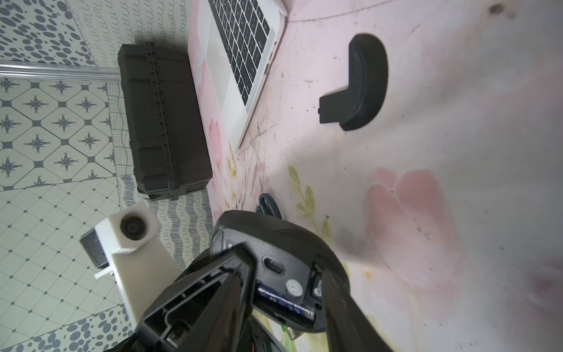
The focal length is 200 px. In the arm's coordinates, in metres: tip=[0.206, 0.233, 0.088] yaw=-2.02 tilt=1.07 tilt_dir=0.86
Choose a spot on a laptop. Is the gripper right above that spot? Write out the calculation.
Laptop: pixel (239, 26)
Spot straight below the gripper: (323, 265)
Offset right in the image: about -0.205 m
Offset up in the image: about 0.183 m
Image right, in the arm's axes = (cos(yaw), sin(yaw)) = (cos(-2.02), sin(-2.02)) = (-0.434, -0.901)
Image up, in the arm's axes = (-sin(yaw), cos(yaw)) = (0.901, -0.434)
Move = offset right * image right + offset up * image up = -0.205 * (-0.434, -0.901) + 0.183 * (0.901, -0.434) = (0.254, 0.105) m
Target = tip + move = (0.206, 0.233) + (0.254, 0.105) = (0.460, 0.338) m
Length of the move = sqrt(0.254^2 + 0.105^2) = 0.275 m
Lined up (within 0.02 m)? 0.275 >= 0.02, so no
